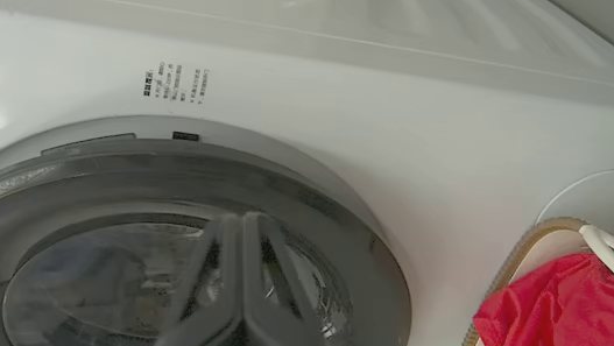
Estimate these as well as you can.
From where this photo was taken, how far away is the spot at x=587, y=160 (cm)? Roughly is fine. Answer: 52
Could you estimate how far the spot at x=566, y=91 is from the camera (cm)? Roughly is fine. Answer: 49
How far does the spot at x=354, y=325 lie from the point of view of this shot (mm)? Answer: 581
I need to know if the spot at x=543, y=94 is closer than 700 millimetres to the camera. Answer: Yes.
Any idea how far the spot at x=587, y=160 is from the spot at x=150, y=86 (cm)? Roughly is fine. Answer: 37
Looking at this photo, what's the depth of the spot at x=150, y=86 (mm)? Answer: 415
